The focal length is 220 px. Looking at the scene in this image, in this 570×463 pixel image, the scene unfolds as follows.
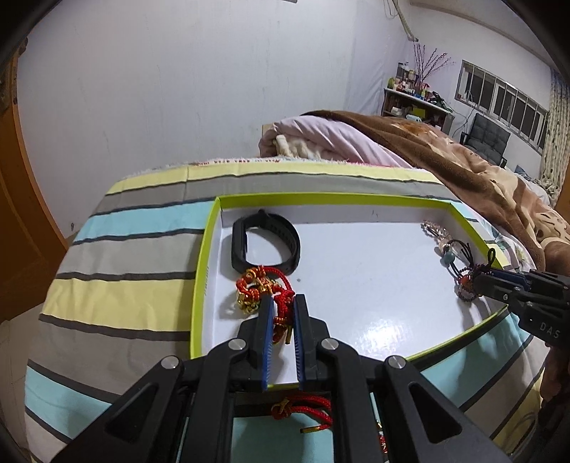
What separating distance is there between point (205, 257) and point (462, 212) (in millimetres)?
368

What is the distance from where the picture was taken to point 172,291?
148mm

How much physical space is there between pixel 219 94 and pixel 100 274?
111.8 cm

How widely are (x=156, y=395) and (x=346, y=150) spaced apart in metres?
0.550

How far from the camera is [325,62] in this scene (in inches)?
43.59

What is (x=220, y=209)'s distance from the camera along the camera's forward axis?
18.6 centimetres

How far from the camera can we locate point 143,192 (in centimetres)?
24.2

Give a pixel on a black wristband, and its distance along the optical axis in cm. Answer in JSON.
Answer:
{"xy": [265, 242], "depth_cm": 18.9}

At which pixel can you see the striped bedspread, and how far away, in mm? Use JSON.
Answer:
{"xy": [135, 249], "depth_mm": 173}

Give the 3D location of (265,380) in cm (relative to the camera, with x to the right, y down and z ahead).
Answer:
(-0.5, 4.4, 6.2)

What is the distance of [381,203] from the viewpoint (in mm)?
209

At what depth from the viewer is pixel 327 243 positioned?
0.192 metres

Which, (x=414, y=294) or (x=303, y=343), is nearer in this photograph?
(x=303, y=343)

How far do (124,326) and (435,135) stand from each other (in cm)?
148.4

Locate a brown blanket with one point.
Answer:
(463,160)

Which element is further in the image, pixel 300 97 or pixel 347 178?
pixel 300 97

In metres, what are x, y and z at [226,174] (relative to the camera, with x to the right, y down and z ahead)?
(-0.074, -0.094, 0.275)

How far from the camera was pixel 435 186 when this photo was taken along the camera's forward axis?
31.1 cm

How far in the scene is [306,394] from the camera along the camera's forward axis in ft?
0.326

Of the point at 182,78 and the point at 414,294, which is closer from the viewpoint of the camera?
the point at 414,294
